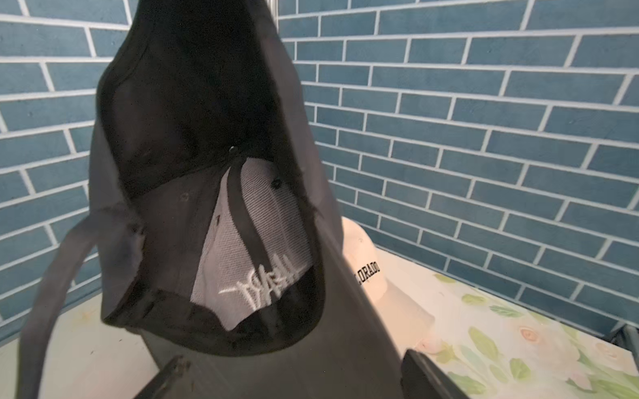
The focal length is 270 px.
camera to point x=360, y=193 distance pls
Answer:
It's 655 millimeters away.
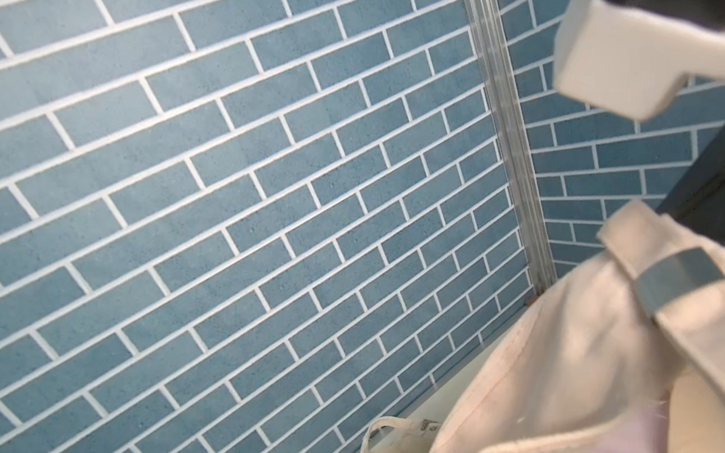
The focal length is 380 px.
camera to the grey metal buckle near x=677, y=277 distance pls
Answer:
It's 112 millimeters away.
